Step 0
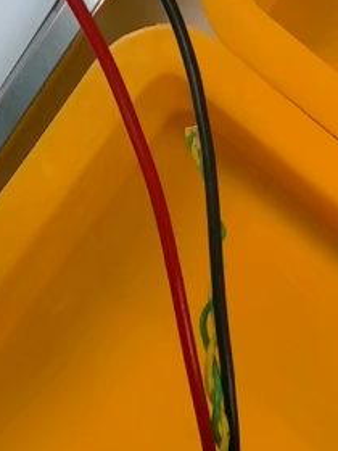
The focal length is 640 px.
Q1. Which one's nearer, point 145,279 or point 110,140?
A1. Point 110,140 is nearer.

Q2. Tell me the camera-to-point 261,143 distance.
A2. Its depth is about 19.7 cm.

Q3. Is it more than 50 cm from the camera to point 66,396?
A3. Nope

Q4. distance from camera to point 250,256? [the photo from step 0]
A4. It's 26.4 cm away.

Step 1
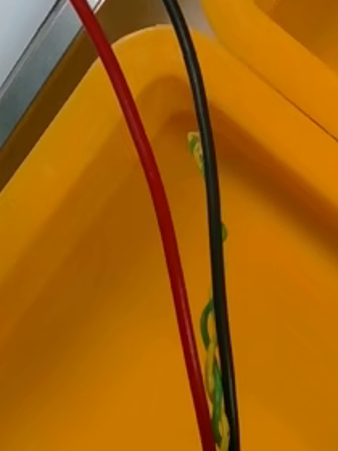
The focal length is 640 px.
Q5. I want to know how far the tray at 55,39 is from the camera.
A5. Maybe 24.8 cm.

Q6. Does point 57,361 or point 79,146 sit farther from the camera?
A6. I think point 57,361.

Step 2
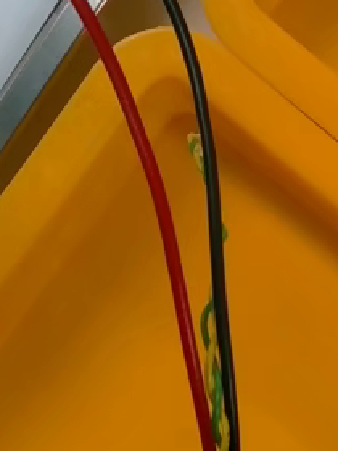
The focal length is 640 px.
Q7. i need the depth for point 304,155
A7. 19.4 cm, roughly.

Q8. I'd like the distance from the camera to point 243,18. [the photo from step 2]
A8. I'd estimate 19.2 cm.

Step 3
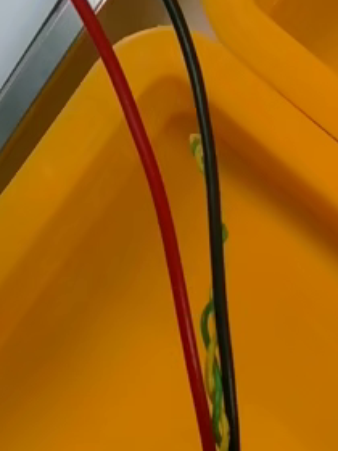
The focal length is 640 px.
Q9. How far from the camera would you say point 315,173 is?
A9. It's about 19.5 cm away.

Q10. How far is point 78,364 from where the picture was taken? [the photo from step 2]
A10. Around 27.5 cm.

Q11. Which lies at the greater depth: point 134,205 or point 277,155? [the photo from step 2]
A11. The farther one is point 134,205.

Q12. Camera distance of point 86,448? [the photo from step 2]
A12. 27.8 cm.

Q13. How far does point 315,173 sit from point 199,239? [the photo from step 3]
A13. That's roughly 8.1 cm.

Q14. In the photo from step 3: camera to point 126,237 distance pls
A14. The depth is 26.8 cm.

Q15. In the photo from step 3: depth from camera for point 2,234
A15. Approximately 20.4 cm.

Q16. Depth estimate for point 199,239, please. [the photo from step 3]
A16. 26.5 cm, roughly.

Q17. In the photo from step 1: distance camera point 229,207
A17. It's 26.3 cm away.

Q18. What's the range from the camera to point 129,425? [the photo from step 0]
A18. The camera is 27.5 cm from point 129,425.

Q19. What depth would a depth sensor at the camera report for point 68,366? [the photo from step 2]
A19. Maybe 27.5 cm.

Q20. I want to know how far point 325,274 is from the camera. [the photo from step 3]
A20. 26.2 cm or so.

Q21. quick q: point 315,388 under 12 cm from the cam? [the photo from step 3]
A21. Nope

